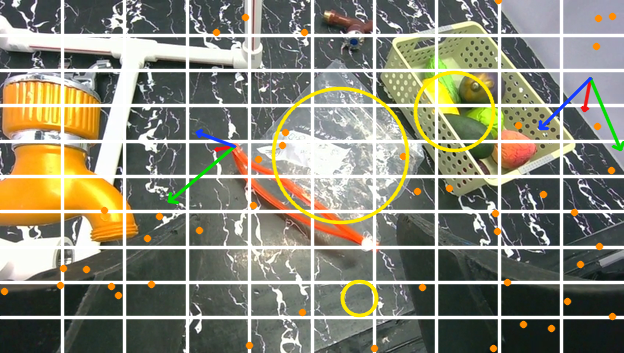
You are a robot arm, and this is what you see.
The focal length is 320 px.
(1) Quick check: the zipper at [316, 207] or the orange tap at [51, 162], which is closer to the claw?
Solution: The orange tap.
